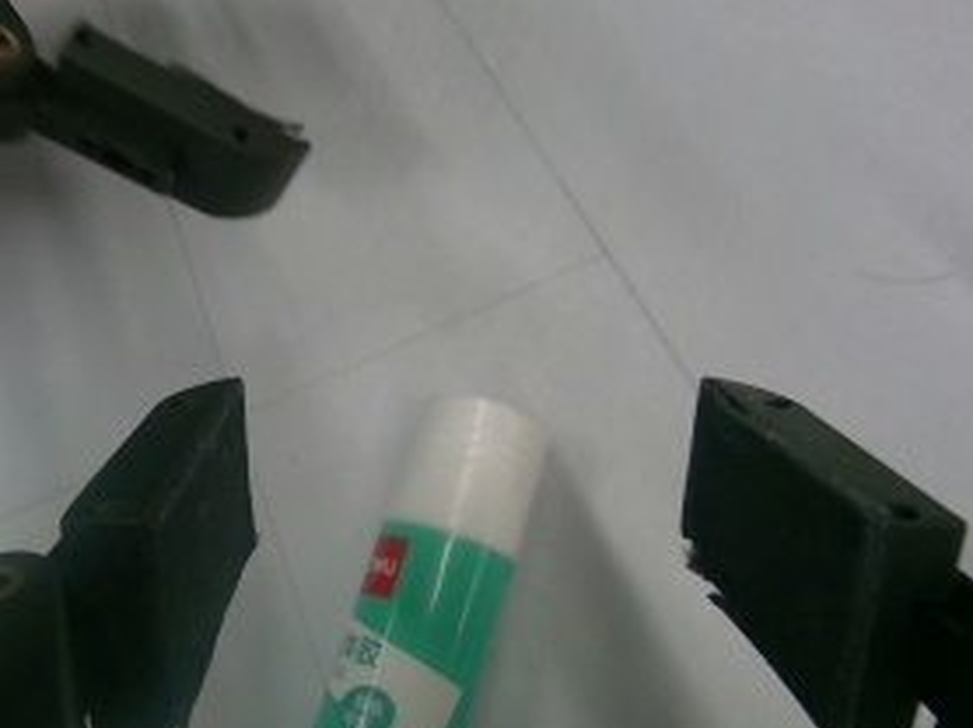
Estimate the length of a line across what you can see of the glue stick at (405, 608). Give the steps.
Actual span ≈ 2.2 cm
Edge pixels: (360, 594), (487, 633)
Span in pixels = √((487 − 360)² + (633 − 594)²) = 133 px
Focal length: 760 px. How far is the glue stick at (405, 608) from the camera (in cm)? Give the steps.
Depth = focal length × actual span / span in pixels = 760 × 2.2 / 133 = 12.6 cm
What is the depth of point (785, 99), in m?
0.18
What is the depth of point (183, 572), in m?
0.08
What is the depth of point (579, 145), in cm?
18.7
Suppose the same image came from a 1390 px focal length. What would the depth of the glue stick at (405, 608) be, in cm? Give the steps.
Depth = focal length × actual span / span in pixels = 1390 × 2.2 / 133 = 23.0 cm
